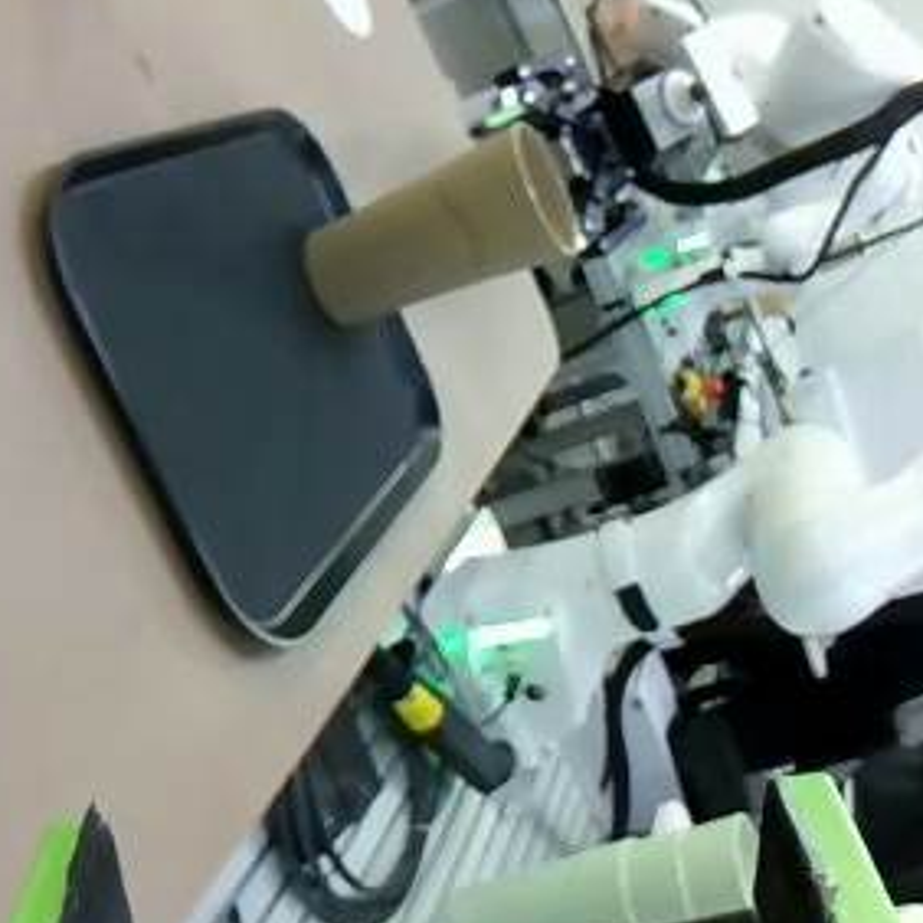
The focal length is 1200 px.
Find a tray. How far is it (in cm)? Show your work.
Pixel: (286, 430)
Edge pixels: (153, 143), (352, 573)
Size in pixels = sqrt((352 - 153)^2 + (573 - 143)^2) = 474 px
True size: about 26.0 cm
Distance = focal length * true size / size in pixels = 1200 * 26.0 / 474 = 65.8 cm
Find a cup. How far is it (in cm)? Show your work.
Pixel: (489, 211)
Edge pixels: (420, 179), (455, 285)
Size in pixels = sqrt((455 - 420)^2 + (285 - 179)^2) = 112 px
True size: about 6.7 cm
Distance = focal length * true size / size in pixels = 1200 * 6.7 / 112 = 71.8 cm
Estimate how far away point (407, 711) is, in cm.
93.6
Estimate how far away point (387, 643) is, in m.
0.94
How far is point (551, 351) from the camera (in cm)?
118.8
